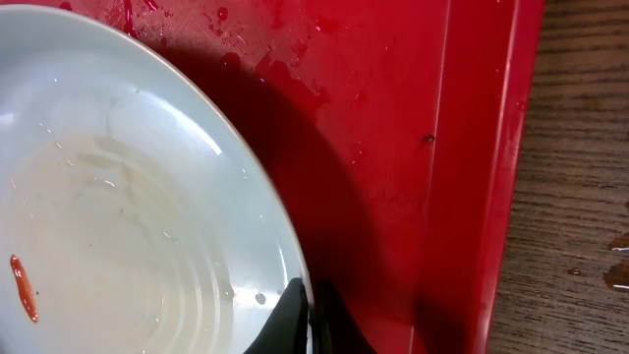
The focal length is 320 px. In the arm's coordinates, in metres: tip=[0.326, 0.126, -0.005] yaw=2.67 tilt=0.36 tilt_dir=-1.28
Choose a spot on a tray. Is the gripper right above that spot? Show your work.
Tray: pixel (413, 117)
Spot straight below the gripper: (315, 284)
Error right in the image ≈ 0.026 m
Error up in the image ≈ 0.052 m
Image right, in the arm's axes = (cos(yaw), sin(yaw)) = (cos(2.67), sin(2.67)) = (-0.891, 0.454)
Image up, in the arm's axes = (-sin(yaw), cos(yaw)) = (-0.454, -0.891)
Move = error right × image right + error up × image up = 0.026 × (-0.891, 0.454) + 0.052 × (-0.454, -0.891) = (-0.047, -0.035) m
New position = tip + move = (0.326, 0.126) + (-0.047, -0.035) = (0.279, 0.091) m
Distance to move = √((-0.047)² + (-0.035)²) = 0.059 m
Lined up (within 0.02 m)? 0.059 ≥ 0.02, so no
